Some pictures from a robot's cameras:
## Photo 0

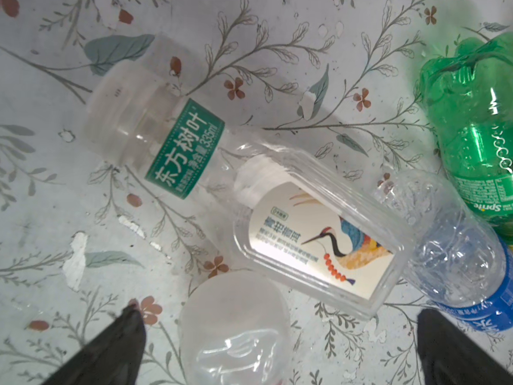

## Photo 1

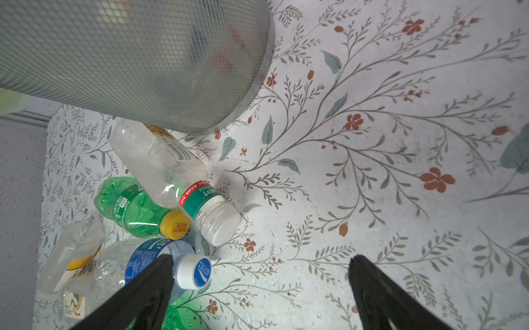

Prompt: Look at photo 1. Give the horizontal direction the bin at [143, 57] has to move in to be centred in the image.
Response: right

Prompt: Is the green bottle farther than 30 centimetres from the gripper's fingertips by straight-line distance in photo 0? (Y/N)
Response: N

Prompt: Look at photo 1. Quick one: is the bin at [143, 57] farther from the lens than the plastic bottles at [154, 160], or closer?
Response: closer

